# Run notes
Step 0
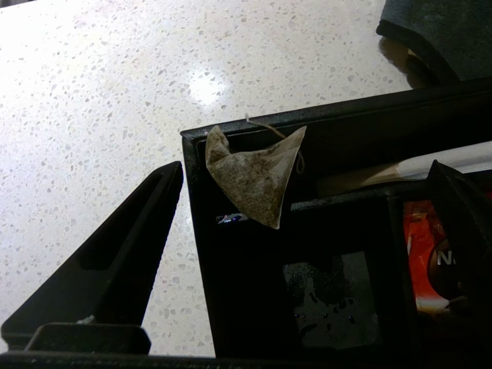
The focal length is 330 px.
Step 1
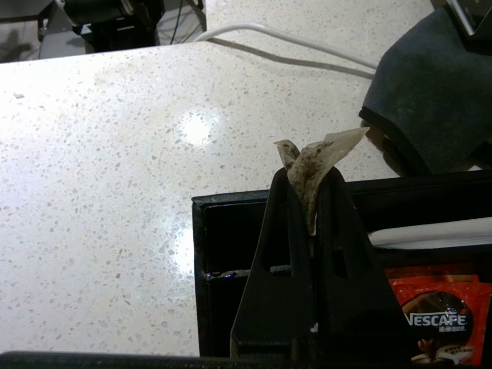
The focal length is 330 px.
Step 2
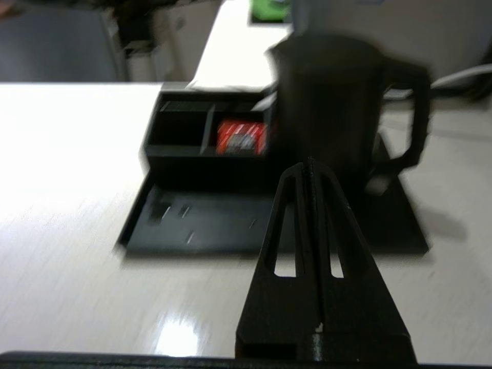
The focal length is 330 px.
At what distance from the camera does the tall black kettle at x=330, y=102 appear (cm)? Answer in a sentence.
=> The camera is 32.6 cm from the tall black kettle at x=330, y=102.
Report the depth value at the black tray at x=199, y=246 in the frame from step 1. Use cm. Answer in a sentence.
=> It's roughly 16.1 cm from the lens.
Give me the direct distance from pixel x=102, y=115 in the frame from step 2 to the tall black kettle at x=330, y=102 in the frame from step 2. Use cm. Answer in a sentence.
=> It's about 44.4 cm.
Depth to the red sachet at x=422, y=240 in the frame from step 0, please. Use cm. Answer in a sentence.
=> I'd estimate 14.6 cm.
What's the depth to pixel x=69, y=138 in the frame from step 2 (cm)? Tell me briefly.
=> 56.5 cm.
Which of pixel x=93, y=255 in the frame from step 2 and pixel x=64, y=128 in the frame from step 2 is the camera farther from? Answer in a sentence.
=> I think pixel x=64, y=128 in the frame from step 2.
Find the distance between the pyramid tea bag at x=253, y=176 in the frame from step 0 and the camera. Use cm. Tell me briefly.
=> Maybe 12.3 cm.
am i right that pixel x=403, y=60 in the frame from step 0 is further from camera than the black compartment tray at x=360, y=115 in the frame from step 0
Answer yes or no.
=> yes
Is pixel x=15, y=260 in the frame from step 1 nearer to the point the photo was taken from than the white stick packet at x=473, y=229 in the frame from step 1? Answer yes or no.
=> no
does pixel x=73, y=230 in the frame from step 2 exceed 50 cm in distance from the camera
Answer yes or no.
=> no
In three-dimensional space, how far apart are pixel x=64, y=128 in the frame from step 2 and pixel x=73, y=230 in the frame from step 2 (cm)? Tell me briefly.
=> Best guess: 23.9 cm.
